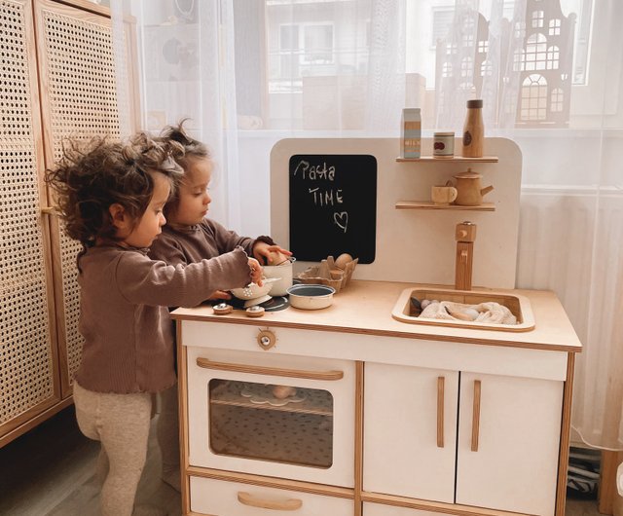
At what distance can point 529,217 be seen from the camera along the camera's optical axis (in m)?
1.73

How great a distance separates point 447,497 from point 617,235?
779 mm

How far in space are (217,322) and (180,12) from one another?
3.16 feet

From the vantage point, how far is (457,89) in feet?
5.51

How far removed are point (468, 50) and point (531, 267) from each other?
1.95 ft

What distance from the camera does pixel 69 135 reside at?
70.6 inches

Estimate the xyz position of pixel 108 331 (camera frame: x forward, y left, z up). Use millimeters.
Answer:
(1439, 451, -163)

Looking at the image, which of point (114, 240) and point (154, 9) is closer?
point (114, 240)

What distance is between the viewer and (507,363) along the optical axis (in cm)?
132

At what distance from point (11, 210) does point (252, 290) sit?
646 mm

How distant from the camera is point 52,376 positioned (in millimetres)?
1804

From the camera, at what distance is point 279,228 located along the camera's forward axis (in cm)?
186

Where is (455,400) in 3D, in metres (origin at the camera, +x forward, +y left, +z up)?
(1.37, -0.30, -0.30)

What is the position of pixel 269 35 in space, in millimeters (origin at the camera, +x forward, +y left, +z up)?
(1836, 120, 630)

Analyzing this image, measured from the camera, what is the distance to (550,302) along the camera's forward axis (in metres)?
1.60

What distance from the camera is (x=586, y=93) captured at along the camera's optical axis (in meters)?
1.61

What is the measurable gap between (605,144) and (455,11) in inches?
19.8

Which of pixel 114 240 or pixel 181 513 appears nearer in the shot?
pixel 114 240

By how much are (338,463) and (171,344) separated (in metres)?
0.48

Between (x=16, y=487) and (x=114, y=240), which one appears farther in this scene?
(x=16, y=487)

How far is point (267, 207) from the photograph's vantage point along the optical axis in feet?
6.40
